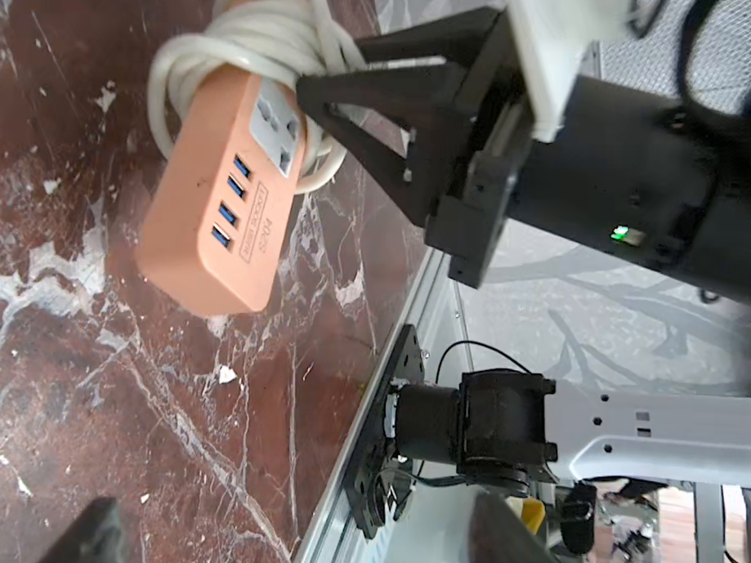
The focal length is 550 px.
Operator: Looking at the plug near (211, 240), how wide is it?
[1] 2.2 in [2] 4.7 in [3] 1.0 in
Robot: 1
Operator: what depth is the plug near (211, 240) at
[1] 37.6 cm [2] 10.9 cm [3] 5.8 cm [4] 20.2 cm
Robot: 4
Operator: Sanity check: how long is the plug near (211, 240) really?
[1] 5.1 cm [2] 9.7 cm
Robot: 2
